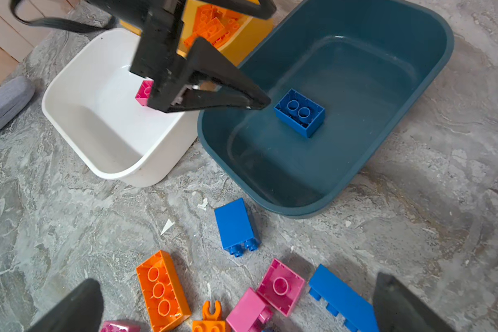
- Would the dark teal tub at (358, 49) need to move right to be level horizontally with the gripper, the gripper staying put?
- Nope.
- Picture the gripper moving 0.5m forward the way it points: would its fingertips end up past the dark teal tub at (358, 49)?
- Yep.
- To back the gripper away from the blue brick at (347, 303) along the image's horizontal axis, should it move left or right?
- Left.
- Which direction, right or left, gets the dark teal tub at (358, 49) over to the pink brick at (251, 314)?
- Left.
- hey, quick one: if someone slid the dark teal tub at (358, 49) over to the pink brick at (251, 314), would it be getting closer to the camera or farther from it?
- Closer.
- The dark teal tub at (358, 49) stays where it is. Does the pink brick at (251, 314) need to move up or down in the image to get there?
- Up.
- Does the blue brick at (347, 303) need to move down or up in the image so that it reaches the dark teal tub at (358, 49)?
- Up.
